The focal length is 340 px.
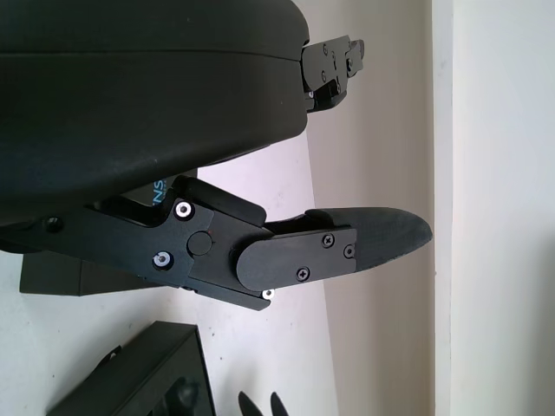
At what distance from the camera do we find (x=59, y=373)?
0.182 metres

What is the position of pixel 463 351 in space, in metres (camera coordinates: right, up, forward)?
(0.338, -0.266, 0.609)

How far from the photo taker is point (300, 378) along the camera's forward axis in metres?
0.538

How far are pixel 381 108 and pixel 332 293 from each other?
14.33 inches

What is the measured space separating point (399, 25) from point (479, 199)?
0.968 feet

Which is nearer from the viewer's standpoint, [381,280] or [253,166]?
[253,166]

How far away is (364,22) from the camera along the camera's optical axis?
0.525 metres

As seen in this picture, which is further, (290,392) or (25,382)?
(290,392)

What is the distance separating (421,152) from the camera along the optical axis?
0.547 metres

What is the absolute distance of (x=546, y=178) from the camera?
0.490 m

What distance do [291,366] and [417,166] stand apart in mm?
372

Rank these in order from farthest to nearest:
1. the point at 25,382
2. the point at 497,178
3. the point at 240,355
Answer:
the point at 497,178 → the point at 240,355 → the point at 25,382

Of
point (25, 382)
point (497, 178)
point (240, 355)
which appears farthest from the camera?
point (497, 178)

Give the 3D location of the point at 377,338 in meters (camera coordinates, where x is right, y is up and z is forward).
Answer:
(0.202, -0.268, 0.676)

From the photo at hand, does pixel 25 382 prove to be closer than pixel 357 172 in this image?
Yes

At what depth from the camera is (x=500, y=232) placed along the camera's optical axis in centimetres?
53.2

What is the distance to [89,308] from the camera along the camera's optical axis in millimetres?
200

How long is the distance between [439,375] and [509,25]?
590 millimetres

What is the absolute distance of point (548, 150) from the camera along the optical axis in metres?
0.480

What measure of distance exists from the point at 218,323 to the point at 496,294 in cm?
48.1

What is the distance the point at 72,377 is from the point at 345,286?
54.5cm

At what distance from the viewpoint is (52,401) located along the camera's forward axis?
6.99 inches

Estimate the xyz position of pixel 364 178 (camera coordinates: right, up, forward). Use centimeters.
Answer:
(15.4, 4.6, 59.5)
